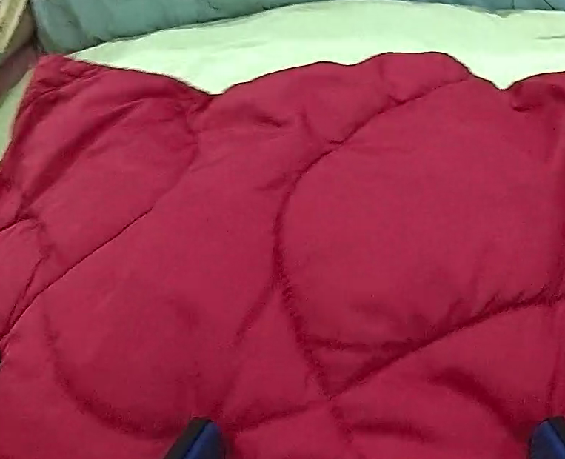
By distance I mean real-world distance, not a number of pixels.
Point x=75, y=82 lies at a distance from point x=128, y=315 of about 21 cm.
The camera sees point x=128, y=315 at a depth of 15 cm.
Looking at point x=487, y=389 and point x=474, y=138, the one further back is point x=474, y=138.
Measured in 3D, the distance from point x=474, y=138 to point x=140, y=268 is 13 cm.
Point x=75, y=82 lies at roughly 28 cm from the camera.
